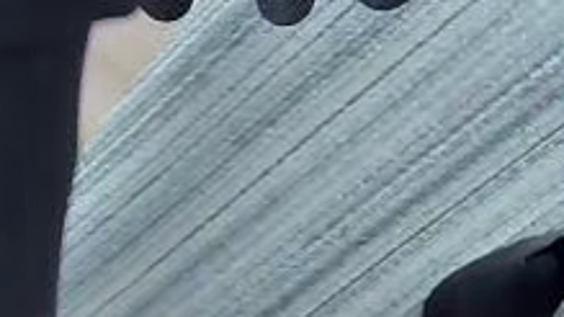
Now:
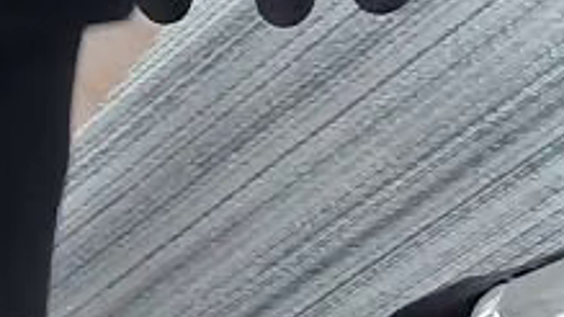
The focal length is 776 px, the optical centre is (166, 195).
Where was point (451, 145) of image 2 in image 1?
[496, 105]
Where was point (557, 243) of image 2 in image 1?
out of view
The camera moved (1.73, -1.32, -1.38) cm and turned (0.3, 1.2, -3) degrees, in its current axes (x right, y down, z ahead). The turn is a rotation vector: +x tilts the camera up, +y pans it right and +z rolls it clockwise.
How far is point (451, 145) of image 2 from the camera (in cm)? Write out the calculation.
Match in image 1: (496, 105)
Lens distortion: small
With the camera's turn undone = (496, 105) rotated by (-0.3, -1.2, 3) degrees = (481, 127)
Disparity in x = 481 - 451 = 30 px
Pixels from centre = 481 - 166 = 315 px
Depth = (focal length × move right - pixels from centre × move ahead) / disparity = (776 × 1.73 - 315 × (-1.38)) / 30 = (1342.48 - (-434.7)) / 30 = 1777.18 / 30 = 59.2 cm
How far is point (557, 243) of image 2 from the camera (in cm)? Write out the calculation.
Match in image 1: out of view, so can't triangulate
Depth ≈ 56.7 cm
